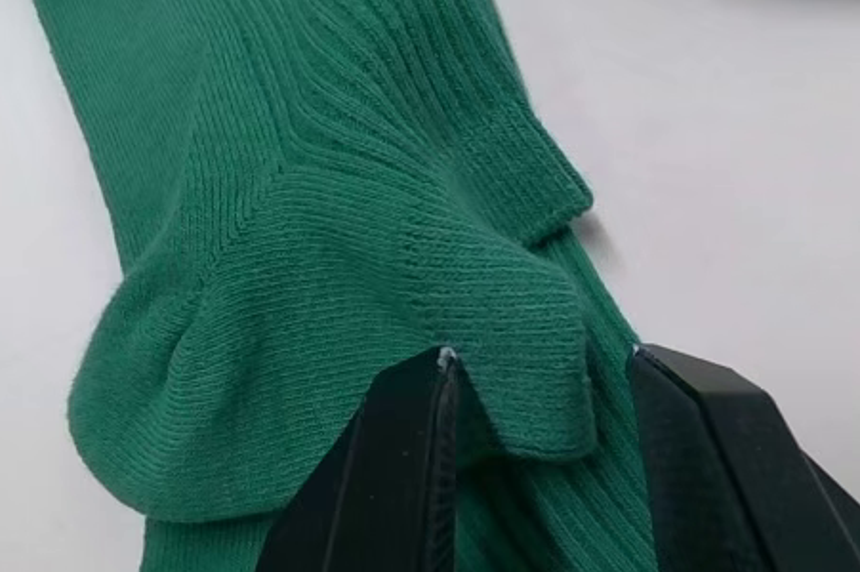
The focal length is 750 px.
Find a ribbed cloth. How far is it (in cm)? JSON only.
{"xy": [344, 197], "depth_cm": 11.1}
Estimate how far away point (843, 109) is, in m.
0.145
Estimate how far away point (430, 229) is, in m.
0.106
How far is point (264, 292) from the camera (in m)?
0.110
